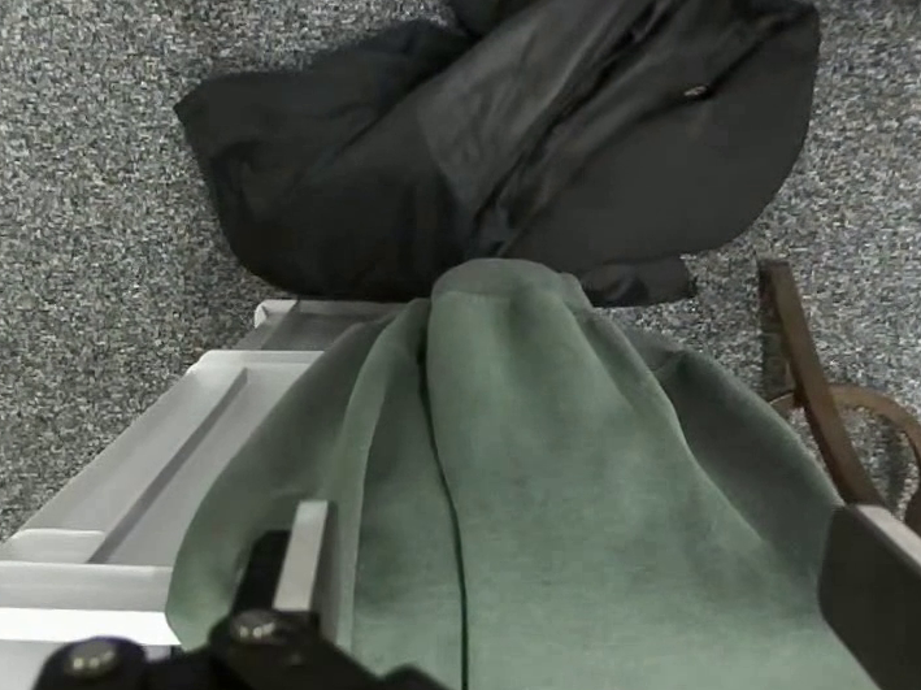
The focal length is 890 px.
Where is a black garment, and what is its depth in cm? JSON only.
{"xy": [576, 142], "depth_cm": 81.5}
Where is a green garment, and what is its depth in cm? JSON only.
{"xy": [576, 489], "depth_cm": 37.2}
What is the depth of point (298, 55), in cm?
97.3
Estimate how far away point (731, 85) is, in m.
0.823
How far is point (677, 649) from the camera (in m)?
0.334
